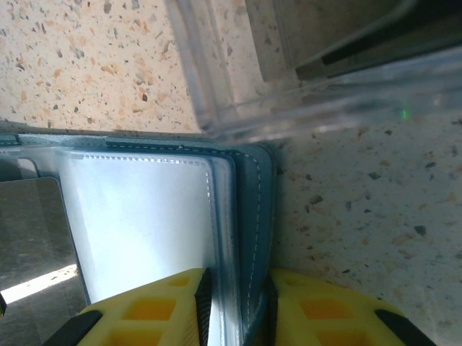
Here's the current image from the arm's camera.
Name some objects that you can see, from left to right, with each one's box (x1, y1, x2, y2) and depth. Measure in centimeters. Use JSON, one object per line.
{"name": "black object", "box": [0, 177, 87, 346], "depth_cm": 10.7}
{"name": "clear plastic box", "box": [167, 0, 462, 143], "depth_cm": 7.4}

